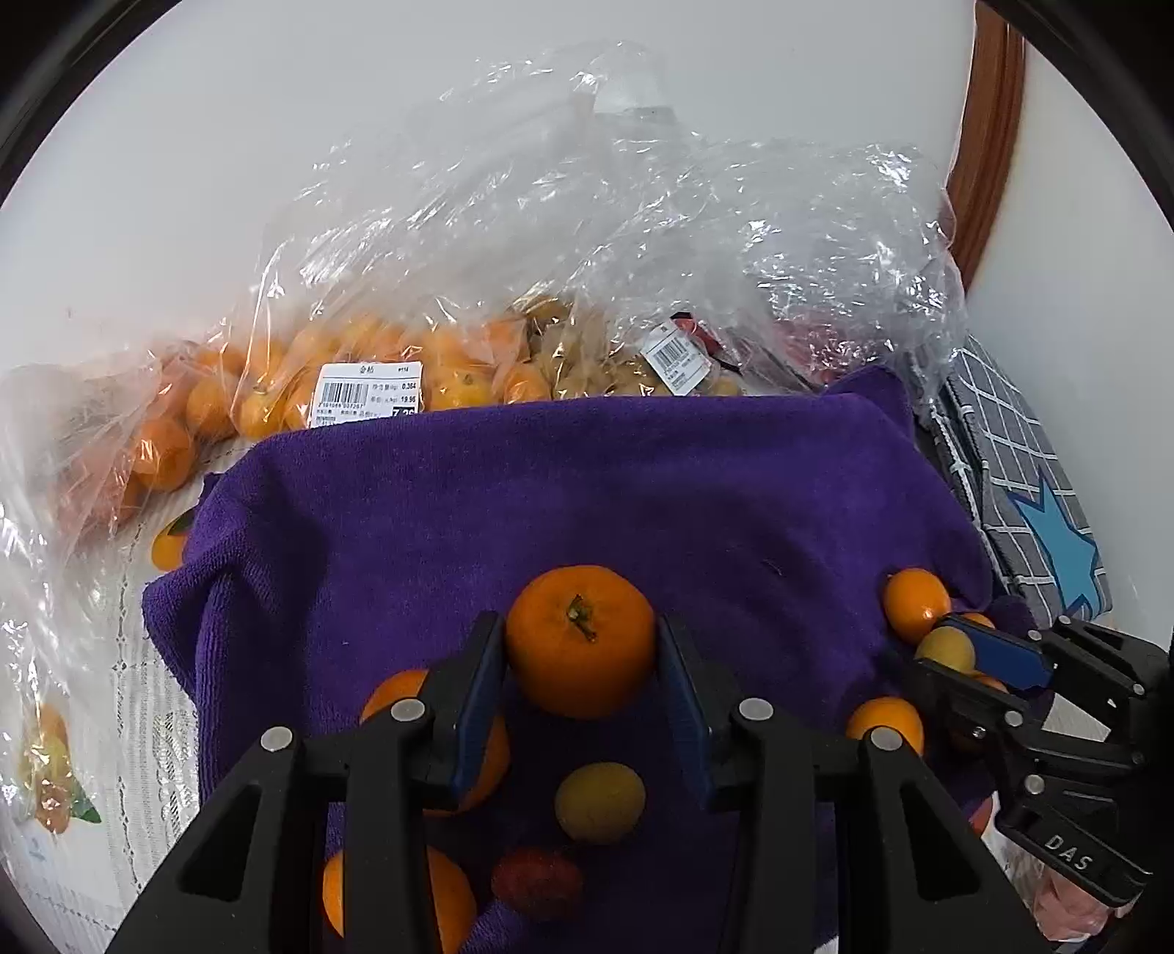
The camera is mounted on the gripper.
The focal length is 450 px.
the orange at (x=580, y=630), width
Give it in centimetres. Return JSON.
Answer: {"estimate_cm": 3.8}
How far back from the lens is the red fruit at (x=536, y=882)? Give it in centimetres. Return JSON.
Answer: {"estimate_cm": 8.5}
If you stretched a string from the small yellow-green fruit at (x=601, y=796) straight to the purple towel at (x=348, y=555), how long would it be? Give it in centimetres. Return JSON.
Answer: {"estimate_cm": 12.4}
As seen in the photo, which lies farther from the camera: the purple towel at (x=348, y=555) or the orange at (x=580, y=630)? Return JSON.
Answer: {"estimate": "purple towel"}
